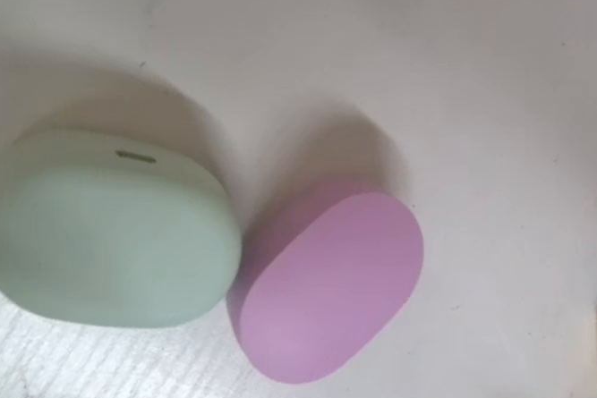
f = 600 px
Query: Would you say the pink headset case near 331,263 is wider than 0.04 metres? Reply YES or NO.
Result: YES
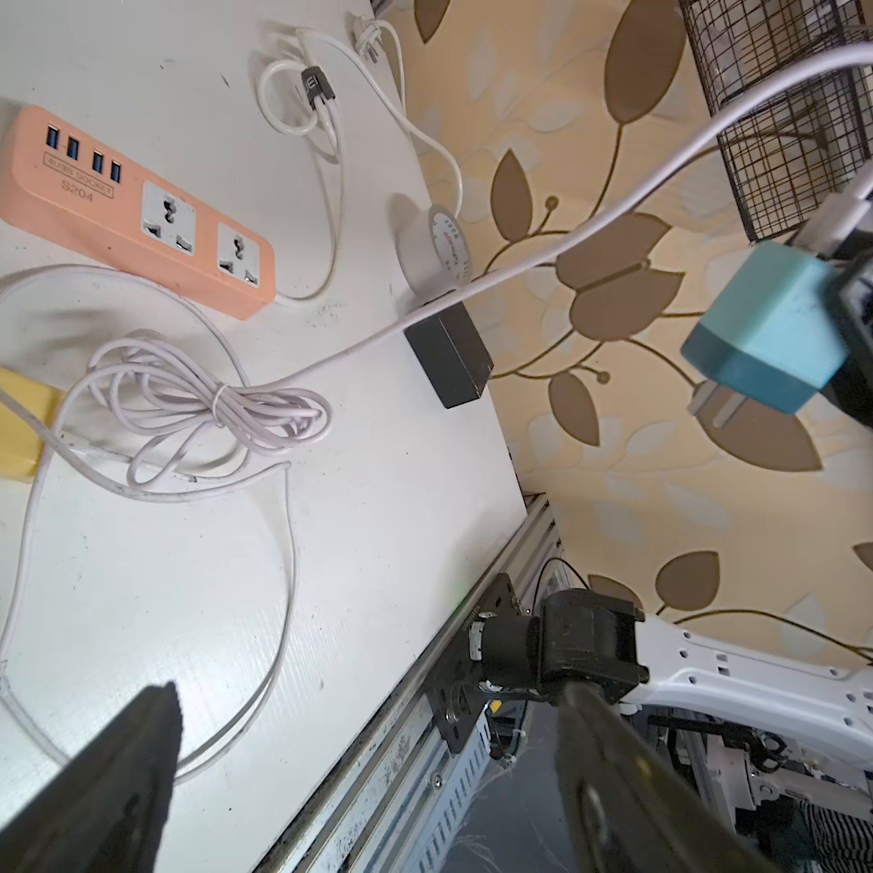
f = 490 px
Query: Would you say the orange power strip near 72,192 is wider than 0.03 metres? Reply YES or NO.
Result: YES
